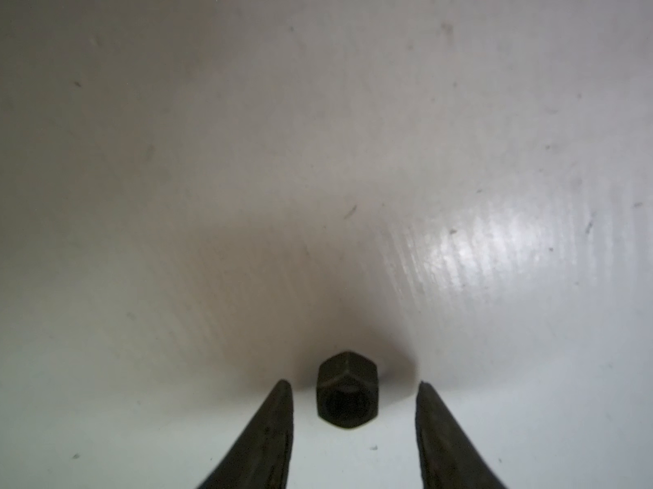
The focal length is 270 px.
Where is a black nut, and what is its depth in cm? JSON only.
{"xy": [346, 391], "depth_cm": 8.9}
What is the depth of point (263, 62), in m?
0.068
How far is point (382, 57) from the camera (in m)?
0.067
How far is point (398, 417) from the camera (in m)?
0.106
